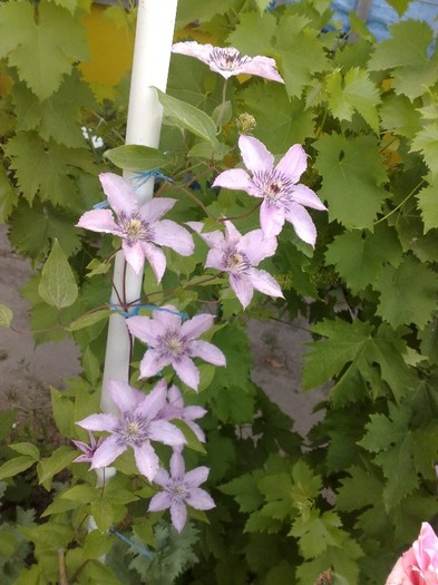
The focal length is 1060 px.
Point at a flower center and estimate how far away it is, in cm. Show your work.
Location: (227, 58)
Edges: (210, 55), (249, 61)
Size in the image = sqrt((249 - 210)**2 + (61 - 55)**2) = 39 px
True size ~ 4.0 cm
Distance = focal length * true size / size in the image = 1060 * 4.0 / 39 = 108.7 cm
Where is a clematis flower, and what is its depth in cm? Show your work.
Location: (138, 225)
Edges: (99, 178), (188, 255)
Size in the image = sqrt((188 - 99)**2 + (255 - 178)**2) = 118 px
True size ~ 11.6 cm
Distance = focal length * true size / size in the image = 1060 * 11.6 / 118 = 104.2 cm
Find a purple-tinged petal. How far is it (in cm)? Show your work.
Location: (301, 223)
Edges: (290, 203), (313, 245)
Size in the image = sqrt((313 - 290)**2 + (245 - 203)**2) = 48 px
True size ~ 4.6 cm
Distance = focal length * true size / size in the image = 1060 * 4.6 / 48 = 101.6 cm
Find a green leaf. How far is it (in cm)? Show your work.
Location: (351, 178)
Edges: (342, 136), (361, 226)
Size in the image = sqrt((361 - 342)**2 + (226 - 136)**2) = 92 px
True size ~ 12.0 cm
Distance = focal length * true size / size in the image = 1060 * 12.0 / 92 = 138.3 cm
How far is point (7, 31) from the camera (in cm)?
126.6
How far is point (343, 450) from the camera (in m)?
1.670
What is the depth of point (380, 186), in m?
1.393
